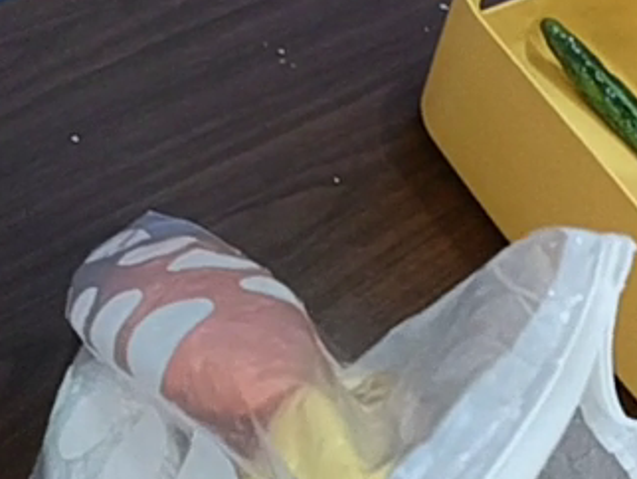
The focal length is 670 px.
How far off is the surface at [600, 143] from the surface at [339, 129]? -> 18.8 cm
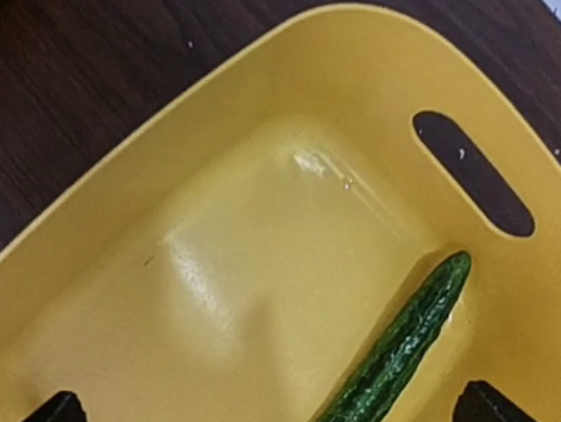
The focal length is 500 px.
How far off is the surface at [434, 88] from the surface at [40, 419]? -> 18.3 cm
